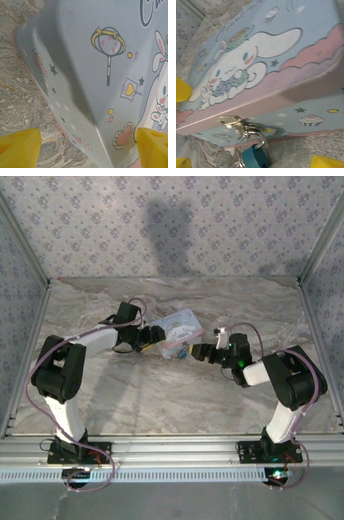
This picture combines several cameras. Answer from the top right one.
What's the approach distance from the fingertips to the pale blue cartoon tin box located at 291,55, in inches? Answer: 1.0 in.
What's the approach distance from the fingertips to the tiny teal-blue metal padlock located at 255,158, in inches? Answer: 1.7 in.
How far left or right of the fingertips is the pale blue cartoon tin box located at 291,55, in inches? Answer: Right 0.9 in.
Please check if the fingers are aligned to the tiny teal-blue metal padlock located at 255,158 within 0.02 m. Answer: No.
